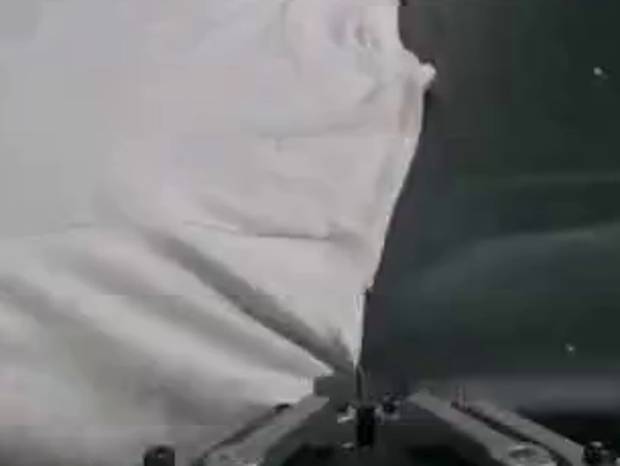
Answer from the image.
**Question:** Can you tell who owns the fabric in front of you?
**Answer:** No, I can't tell.

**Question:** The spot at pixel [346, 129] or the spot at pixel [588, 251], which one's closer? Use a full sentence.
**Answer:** Depth-wise, of the spot at pixel [588, 251] and the spot at pixel [346, 129], the nearer is the spot at pixel [588, 251].

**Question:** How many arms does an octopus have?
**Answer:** Eight arms.

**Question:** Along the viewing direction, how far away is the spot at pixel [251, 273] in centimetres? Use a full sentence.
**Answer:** Along the camera's viewing axis, the spot at pixel [251, 273] is 28.0 cm out.

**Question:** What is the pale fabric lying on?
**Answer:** The white cloth is lying on a dark surface.

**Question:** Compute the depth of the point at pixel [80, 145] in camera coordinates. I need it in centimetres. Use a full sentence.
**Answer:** The point at pixel [80, 145] sits 35.9 cm from the camera.

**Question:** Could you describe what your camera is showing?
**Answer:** A wrinkled white cloth is spread over a dark surface, with its edge drawn to a point at my gripper at the bottom of the view.

